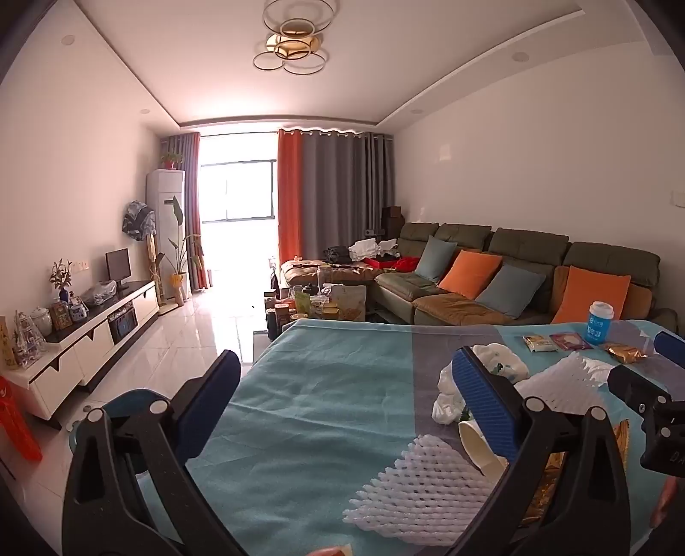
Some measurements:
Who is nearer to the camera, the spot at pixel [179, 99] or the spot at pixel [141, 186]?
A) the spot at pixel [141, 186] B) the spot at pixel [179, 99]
B
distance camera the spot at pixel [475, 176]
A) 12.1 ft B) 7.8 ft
B
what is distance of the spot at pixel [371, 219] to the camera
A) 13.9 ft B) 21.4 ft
A
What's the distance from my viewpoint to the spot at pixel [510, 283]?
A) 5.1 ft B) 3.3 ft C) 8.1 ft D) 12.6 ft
A
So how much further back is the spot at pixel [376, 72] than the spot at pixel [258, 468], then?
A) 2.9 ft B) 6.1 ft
B
